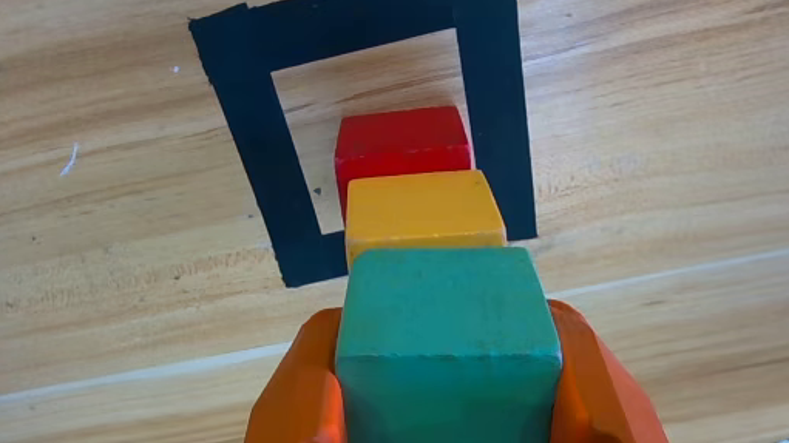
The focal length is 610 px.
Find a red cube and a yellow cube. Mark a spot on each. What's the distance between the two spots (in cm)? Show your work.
Red cube: at (419, 141), depth ~ 18.2 cm
Yellow cube: at (425, 210), depth ~ 15.7 cm
Gap across the image ~ 2.4 cm
Depth gap = 18.2 - 15.7 = 2.5 cm
Total distance = sqrt(gap across the image**2 + depth gap**2) = sqrt(2.4**2 + 2.5**2) = 3.5 cm
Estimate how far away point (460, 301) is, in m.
0.121
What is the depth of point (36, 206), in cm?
22.4
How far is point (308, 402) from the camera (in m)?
0.106
